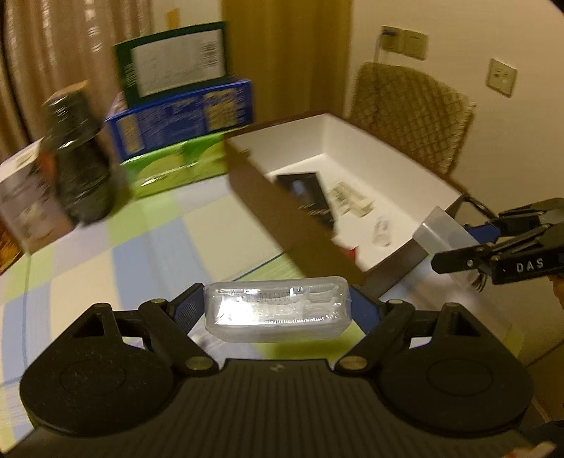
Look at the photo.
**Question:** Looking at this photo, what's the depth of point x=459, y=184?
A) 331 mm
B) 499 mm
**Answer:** A

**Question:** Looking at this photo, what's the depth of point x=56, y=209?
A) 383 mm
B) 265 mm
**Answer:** A

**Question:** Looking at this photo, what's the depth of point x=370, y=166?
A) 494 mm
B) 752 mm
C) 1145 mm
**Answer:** A

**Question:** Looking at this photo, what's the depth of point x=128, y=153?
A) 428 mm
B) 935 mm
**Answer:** A

